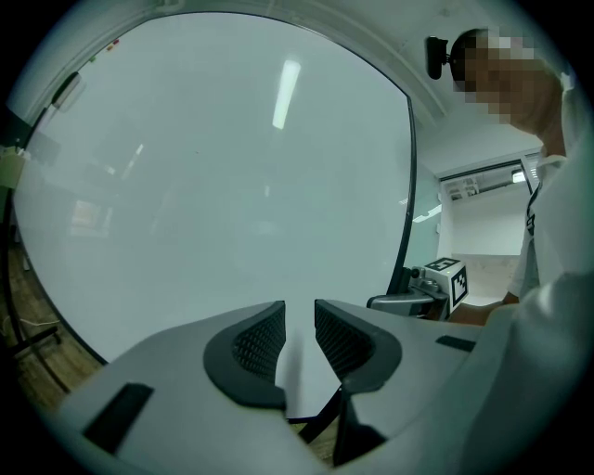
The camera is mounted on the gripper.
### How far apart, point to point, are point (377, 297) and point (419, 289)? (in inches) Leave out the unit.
3.7

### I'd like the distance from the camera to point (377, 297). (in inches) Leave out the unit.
6.4

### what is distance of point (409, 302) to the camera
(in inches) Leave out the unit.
5.9

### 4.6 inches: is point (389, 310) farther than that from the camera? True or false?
True

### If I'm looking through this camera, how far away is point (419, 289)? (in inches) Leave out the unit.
7.1

